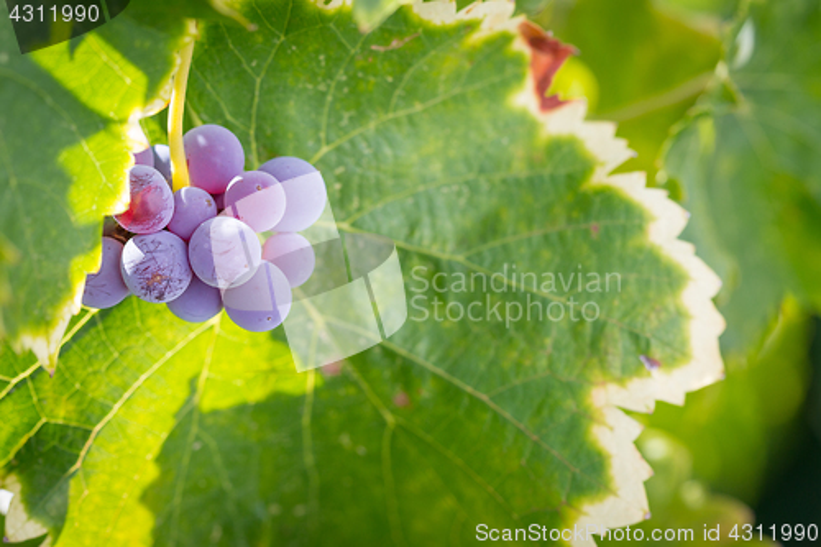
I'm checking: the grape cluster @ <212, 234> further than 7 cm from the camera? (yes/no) Yes.
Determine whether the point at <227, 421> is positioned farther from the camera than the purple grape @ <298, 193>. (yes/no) Yes.
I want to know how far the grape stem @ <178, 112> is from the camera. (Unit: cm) Seen from the camera, the grape stem @ <178, 112> lies at a depth of 14.6 cm.
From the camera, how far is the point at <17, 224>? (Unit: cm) The camera depth at the point at <17, 224> is 12.4 cm.
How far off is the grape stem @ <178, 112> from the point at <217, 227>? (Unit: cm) Between the point at <217, 227> and the grape stem @ <178, 112>, the distance is 2.5 cm.
